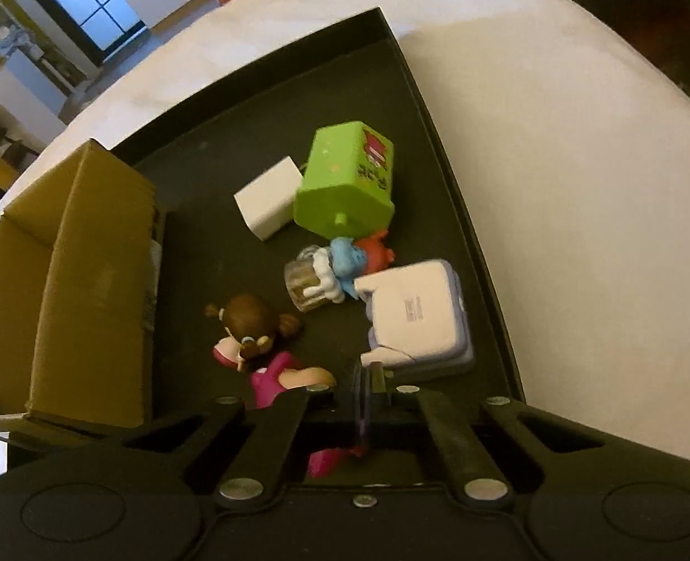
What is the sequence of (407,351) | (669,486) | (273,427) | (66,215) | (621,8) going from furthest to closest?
(621,8) → (66,215) → (407,351) → (273,427) → (669,486)

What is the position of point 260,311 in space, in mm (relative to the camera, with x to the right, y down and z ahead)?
(-45, 16, 215)

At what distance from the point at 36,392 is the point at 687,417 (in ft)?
1.010

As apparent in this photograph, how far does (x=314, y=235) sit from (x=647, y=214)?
0.188m

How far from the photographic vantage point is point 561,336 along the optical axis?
6.45 inches

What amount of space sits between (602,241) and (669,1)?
1.312ft

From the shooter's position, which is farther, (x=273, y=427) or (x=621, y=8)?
(x=621, y=8)

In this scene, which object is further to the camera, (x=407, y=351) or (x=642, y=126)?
(x=642, y=126)

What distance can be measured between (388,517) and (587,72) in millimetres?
280

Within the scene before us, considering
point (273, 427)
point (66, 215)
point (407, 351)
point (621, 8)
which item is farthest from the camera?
point (621, 8)

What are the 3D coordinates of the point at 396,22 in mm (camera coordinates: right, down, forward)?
(44, -234, 324)

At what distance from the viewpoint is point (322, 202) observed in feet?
0.687

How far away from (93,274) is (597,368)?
0.894 feet

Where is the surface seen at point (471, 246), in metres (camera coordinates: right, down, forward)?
(0.060, -0.016, 0.191)

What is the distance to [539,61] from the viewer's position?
0.235 m

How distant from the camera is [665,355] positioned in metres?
0.138

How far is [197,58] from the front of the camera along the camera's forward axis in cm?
48.9

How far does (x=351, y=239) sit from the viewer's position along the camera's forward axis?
215 millimetres

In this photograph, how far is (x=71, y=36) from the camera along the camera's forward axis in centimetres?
228.4

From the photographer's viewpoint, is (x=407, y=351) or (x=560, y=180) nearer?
(x=407, y=351)

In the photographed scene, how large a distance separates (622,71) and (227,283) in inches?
11.75

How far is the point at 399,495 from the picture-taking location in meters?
0.056

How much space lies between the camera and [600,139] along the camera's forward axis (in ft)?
0.633
